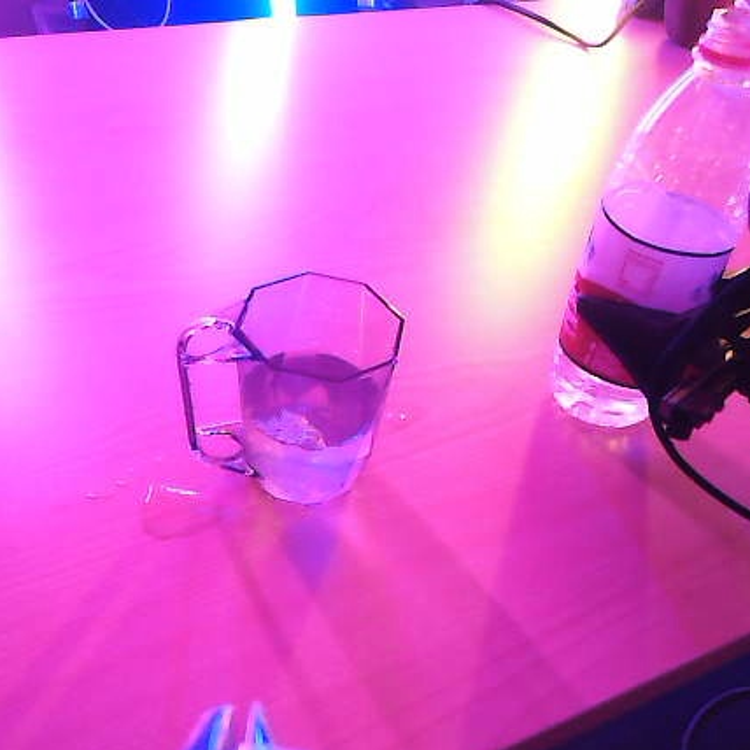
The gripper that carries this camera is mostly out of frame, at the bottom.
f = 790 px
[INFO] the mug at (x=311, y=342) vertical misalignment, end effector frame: Down: 87mm
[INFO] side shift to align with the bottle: Right: 180mm
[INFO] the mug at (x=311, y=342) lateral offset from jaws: Right: 3mm
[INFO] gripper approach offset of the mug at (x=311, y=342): 323mm
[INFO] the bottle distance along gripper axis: 328mm
